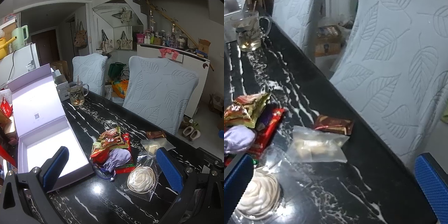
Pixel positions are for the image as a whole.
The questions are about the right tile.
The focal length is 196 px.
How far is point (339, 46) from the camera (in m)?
1.900
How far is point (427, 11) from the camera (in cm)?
45.1
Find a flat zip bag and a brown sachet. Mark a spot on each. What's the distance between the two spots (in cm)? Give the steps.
Flat zip bag: pixel (318, 144), depth ≈ 27.5 cm
Brown sachet: pixel (334, 124), depth ≈ 31.7 cm
Offset in the image plane ≈ 3.2 cm
Depth offset = 31.7 - 27.5 = 4.2 cm
Total distance = sqrt(offset in the image plane^2 + depth offset^2) = sqrt(3.2^2 + 4.2^2) = 5.3 cm
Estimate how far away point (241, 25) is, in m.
0.481
